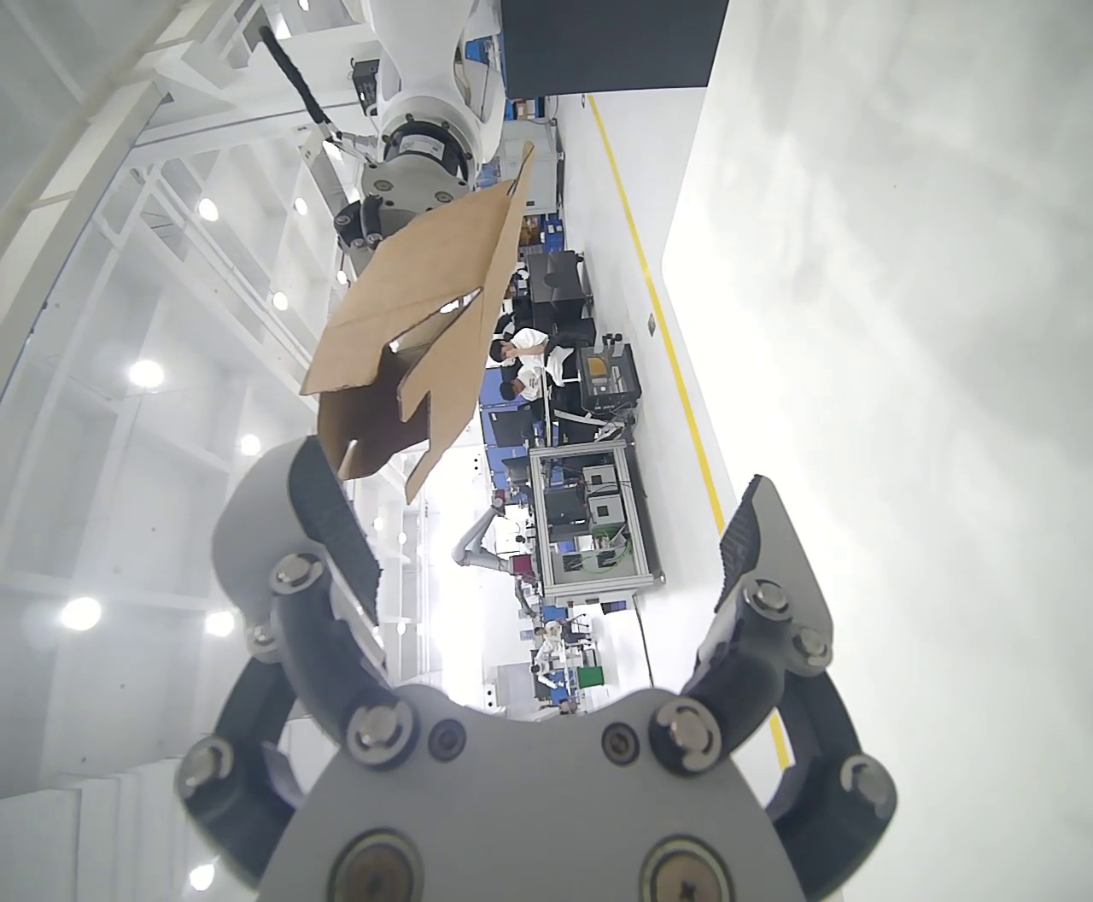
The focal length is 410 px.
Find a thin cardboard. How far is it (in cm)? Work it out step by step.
Position in the image: (385, 399)
Edge pixels: (357, 477), (468, 194)
Apparent size = √((468 - 357)² + (477 - 194)²) = 304 px
Actual size ≈ 16.0 cm
Depth = focal length × actual size / apparent size = 410 × 16.0 / 304 = 21.6 cm
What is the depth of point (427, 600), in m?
7.240
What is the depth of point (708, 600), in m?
2.264
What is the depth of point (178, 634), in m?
4.675
